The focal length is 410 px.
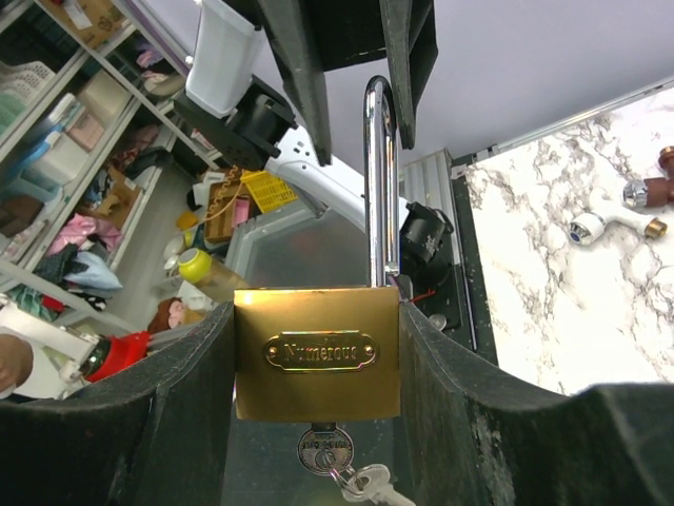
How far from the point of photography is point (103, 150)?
84.24 inches

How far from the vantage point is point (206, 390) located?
98 mm

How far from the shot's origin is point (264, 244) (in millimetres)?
1005

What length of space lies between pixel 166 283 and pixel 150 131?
1014mm

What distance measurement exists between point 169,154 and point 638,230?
2.56 meters

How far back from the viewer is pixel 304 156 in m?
0.53

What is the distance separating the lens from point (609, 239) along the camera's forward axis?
0.55 metres

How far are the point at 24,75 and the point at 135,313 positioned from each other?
4.315 ft

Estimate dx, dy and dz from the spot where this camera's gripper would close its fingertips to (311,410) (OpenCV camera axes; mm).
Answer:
(-3, 32, -12)

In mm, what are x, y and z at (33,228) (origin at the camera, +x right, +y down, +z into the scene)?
(-1377, -121, 1834)

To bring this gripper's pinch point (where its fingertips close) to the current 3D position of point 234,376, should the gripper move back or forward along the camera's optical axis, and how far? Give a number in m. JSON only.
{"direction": "back", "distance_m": 0.024}

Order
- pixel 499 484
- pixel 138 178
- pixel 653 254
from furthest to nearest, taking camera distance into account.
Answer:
pixel 138 178, pixel 653 254, pixel 499 484

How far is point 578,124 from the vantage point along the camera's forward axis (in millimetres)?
683

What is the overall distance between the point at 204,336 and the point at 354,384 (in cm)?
5.4

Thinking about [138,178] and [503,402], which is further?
[138,178]

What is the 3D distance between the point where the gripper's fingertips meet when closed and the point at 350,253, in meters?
0.67

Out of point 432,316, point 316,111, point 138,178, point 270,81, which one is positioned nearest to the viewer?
point 316,111

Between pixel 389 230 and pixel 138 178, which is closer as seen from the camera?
pixel 389 230

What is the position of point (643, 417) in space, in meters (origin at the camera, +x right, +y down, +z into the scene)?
(0.025, 0.013, 0.034)

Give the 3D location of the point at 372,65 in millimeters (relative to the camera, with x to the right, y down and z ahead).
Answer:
(55, -321, 699)

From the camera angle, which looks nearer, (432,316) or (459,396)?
(459,396)

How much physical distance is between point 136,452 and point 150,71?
2620mm

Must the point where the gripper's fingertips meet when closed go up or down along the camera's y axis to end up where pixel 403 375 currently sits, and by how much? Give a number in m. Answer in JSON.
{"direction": "down", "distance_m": 0.018}

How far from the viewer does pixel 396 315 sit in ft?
0.46

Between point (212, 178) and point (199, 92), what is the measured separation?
7.083ft

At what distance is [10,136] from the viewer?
179.3cm

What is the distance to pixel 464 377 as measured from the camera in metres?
0.08
